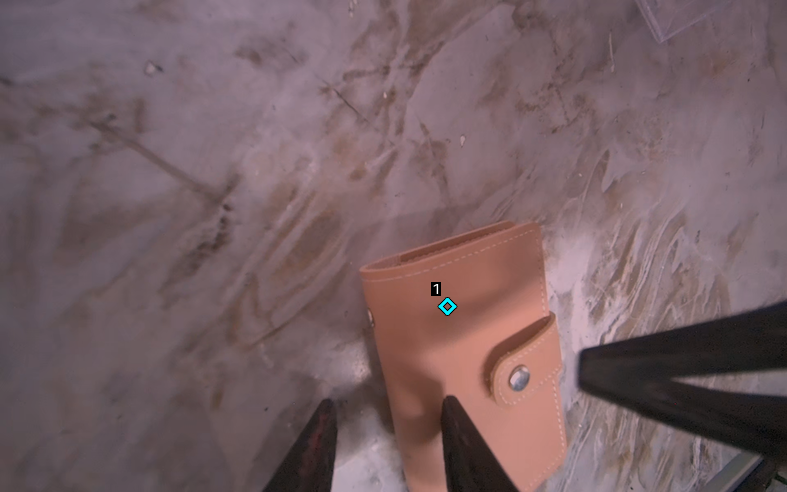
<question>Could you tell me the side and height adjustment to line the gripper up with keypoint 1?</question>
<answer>right by 1.9 cm, up by 3.5 cm</answer>
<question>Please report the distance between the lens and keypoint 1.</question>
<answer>8.8 cm</answer>
